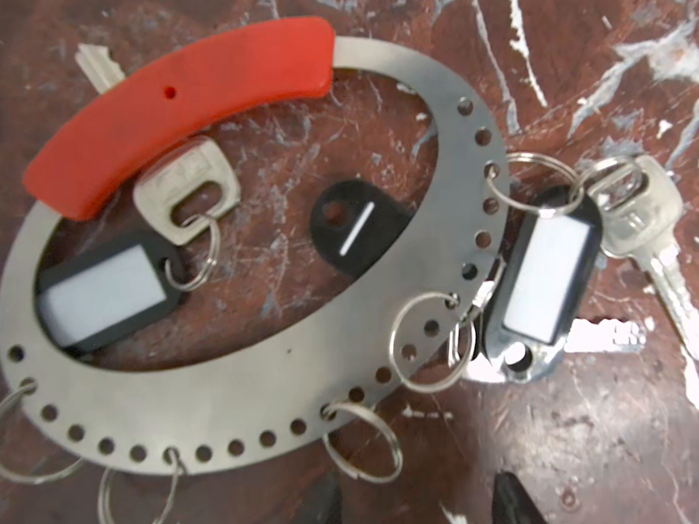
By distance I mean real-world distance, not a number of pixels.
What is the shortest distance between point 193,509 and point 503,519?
0.268 feet

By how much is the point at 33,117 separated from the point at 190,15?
0.155ft

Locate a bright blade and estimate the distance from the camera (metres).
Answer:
[611,334], 0.098 metres

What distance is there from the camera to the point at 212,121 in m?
0.11

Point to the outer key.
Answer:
(642, 229)

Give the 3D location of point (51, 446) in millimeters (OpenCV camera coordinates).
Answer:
(-76, 46, 121)

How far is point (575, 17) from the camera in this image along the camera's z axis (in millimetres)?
99

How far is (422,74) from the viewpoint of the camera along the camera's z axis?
0.10m

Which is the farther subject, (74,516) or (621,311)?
(74,516)

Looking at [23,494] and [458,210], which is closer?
[458,210]

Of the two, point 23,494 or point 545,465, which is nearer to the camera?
point 545,465

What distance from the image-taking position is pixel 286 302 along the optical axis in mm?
111

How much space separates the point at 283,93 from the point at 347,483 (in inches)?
3.77

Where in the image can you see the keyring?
[229, 403]

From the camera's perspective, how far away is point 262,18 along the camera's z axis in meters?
0.11

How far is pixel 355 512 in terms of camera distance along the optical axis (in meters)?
0.11

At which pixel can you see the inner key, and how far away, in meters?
(186, 191), 0.113 meters

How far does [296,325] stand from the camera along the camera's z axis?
0.346ft

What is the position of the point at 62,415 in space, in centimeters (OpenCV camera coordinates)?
(-7.0, 3.6, 11.5)

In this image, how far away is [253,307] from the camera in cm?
11.3

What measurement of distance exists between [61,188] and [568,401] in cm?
13.8
